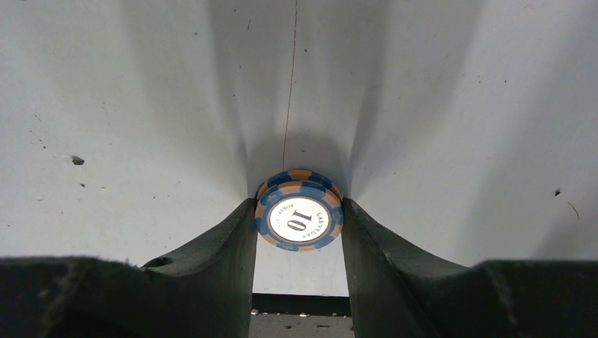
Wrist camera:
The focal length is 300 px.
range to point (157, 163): 139 millimeters.
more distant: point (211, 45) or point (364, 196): Point (364, 196).
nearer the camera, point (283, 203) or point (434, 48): Point (434, 48).
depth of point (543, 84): 117 millimeters.
